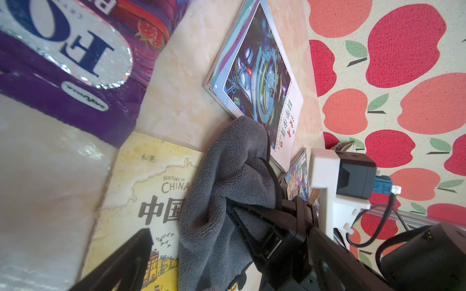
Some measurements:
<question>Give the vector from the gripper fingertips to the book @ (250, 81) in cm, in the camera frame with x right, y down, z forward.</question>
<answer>(2.9, -13.6, 14.6)</answer>
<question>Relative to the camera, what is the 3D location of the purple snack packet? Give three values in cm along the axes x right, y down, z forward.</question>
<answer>(-8.3, -4.8, 9.0)</answer>
